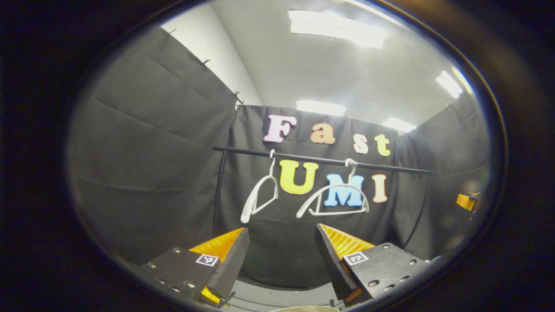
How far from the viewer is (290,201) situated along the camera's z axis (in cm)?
110.5

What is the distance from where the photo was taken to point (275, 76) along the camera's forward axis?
2662 mm

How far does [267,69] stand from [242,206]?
9.739 feet

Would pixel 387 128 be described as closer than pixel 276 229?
No

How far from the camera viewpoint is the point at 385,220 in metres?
0.957

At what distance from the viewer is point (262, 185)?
3.807 feet

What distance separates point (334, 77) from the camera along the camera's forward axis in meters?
2.308

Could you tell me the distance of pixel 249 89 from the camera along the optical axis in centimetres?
275.8

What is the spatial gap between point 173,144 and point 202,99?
518mm

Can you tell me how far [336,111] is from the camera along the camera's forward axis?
357.7 cm

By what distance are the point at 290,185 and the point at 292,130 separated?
0.623 meters

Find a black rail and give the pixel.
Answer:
(321,160)

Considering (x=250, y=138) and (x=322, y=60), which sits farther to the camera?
(x=322, y=60)

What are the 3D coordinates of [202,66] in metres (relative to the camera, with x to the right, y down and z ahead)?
(-0.684, -0.944, 0.835)

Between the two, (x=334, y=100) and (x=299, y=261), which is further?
(x=334, y=100)

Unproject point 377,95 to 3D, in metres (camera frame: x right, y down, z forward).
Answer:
(2.386, -1.709, 2.324)

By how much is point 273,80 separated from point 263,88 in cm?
43.7

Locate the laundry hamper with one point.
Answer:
(303, 303)

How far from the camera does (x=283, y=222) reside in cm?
102.5
